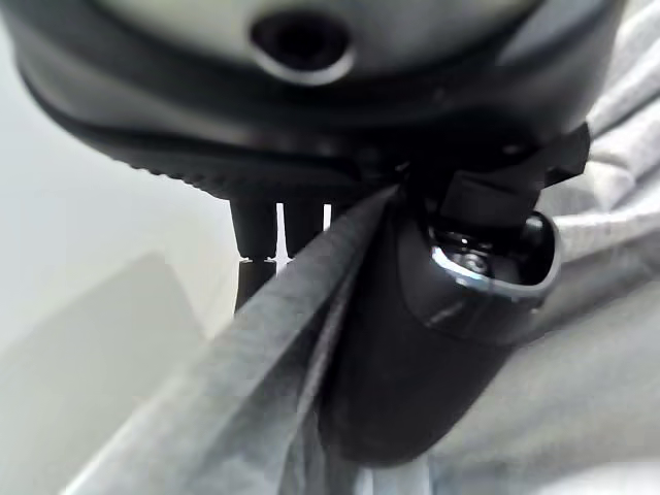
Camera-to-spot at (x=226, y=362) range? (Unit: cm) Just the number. 5.5
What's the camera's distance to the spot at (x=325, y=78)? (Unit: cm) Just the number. 4.7
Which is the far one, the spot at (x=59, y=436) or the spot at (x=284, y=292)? spot at (x=59, y=436)
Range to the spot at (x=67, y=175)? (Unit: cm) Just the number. 13.2
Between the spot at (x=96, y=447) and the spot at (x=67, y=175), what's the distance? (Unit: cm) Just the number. 10.9
